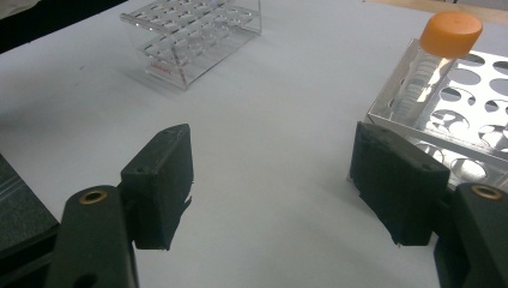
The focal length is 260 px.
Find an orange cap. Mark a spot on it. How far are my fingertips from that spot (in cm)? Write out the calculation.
Where the fingertips would meet: pixel (274, 159), depth ≈ 11.2 cm
Orange cap: pixel (452, 31), depth ≈ 10.9 cm
Ahead = object depth - fingertip depth = 10.9 - 11.2 = -0.3 cm
Right of the fingertips ≈ 7.5 cm
Down from the fingertips ≈ -5.4 cm
Distance = √(ahead² + right² + down²) = √((-0.3)² + 7.5² + (-5.4)²) = 9.2 cm
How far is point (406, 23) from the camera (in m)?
0.366
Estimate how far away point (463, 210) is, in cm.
6.0
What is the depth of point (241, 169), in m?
0.227
